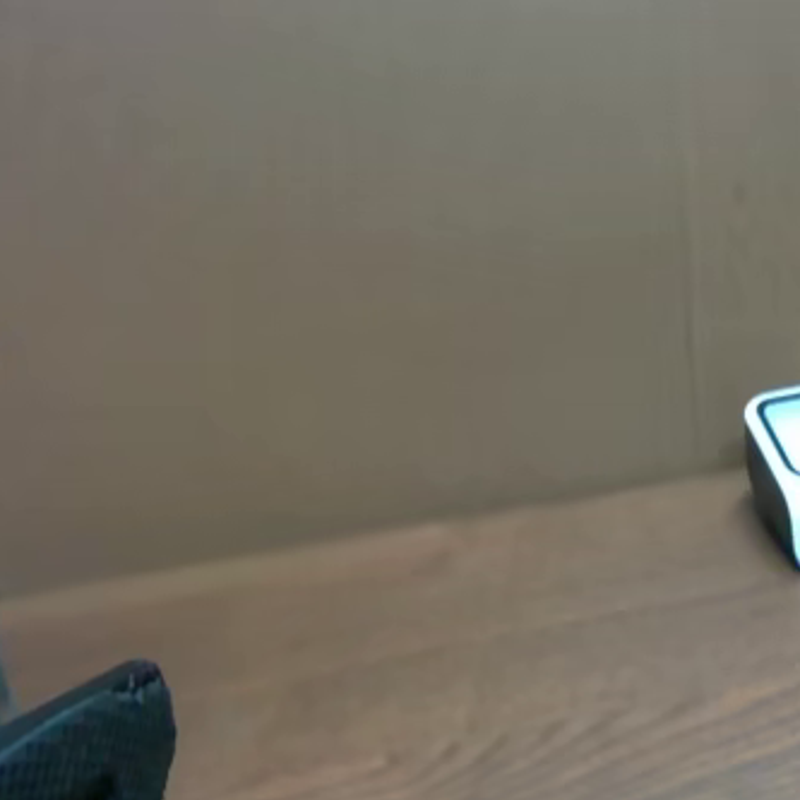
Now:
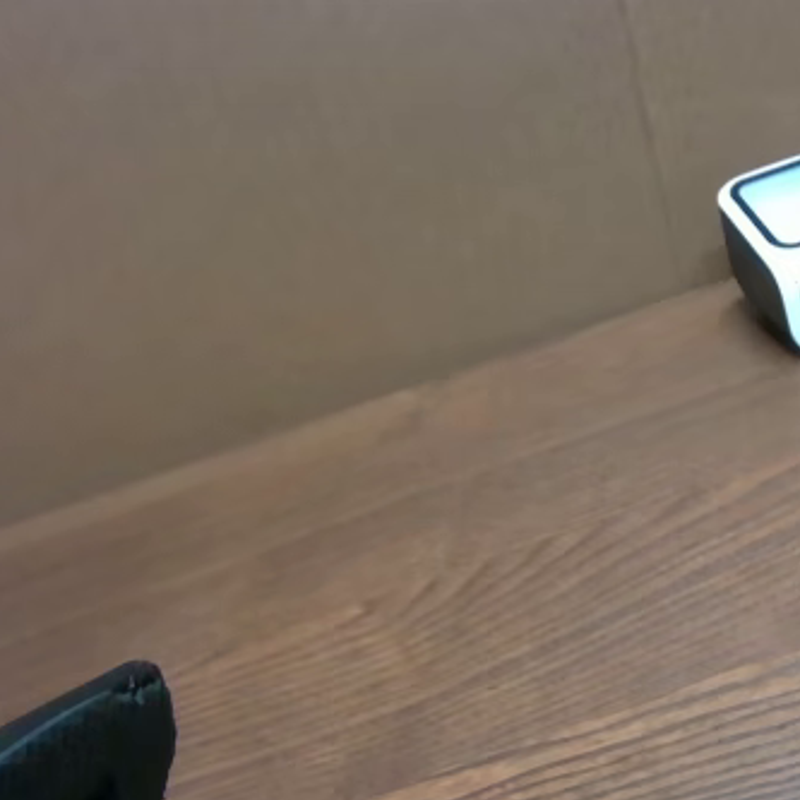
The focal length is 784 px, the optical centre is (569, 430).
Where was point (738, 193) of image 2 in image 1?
[763, 411]
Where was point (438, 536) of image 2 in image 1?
[460, 697]
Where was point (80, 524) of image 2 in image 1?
[115, 609]
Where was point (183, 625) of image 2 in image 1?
[216, 744]
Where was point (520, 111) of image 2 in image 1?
[580, 302]
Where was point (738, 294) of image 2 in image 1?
[748, 489]
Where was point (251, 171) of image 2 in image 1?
[334, 318]
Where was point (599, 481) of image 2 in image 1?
[610, 668]
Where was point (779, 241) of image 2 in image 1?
[794, 468]
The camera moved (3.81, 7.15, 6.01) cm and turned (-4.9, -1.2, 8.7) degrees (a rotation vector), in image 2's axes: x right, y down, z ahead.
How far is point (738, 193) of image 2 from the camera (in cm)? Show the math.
In image 1: (763, 411)
Lens distortion: small
With the camera's turn undone = (763, 411) rotated by (4.9, 1.2, -8.7) degrees = (772, 313)
Shift in y = 313 - 193 = 120 px
Pixels from centre = 313 - 430 = -117 px
Depth = (focal length * move down - pixels from centre * move ahead) / shift = (784 * 7.15 - (-117) * 6.01) / 120 = (5605.6 - (-703.17)) / 120 = 6308.77 / 120 = 52.6 cm
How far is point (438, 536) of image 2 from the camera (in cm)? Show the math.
In image 1: (460, 697)
Lens distortion: small
With the camera's turn undone = (460, 697) rotated by (4.9, 1.2, -8.7) degrees = (515, 636)
Shift in y = 636 - 536 = 100 px
Pixels from centre = 636 - 430 = 206 px
Depth = (focal length * move down - pixels from centre * move ahead) / shift = (784 * 7.15 - 206 * 6.01) / 100 = (5605.6 - 1238.06) / 100 = 4367.54 / 100 = 43.7 cm
